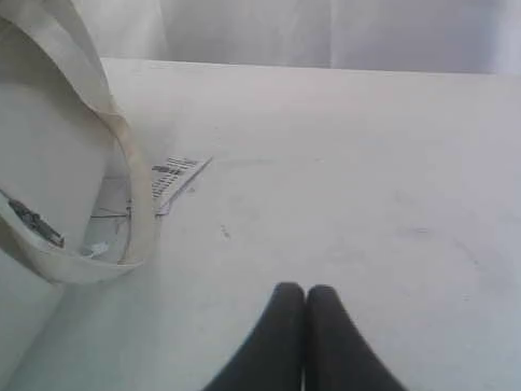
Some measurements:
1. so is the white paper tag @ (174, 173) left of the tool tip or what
yes
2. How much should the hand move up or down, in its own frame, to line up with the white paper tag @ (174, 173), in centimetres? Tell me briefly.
Move the gripper 9.0 cm down.
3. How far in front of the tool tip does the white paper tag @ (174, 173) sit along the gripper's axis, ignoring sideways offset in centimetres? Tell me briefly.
36.1 cm in the pointing direction.
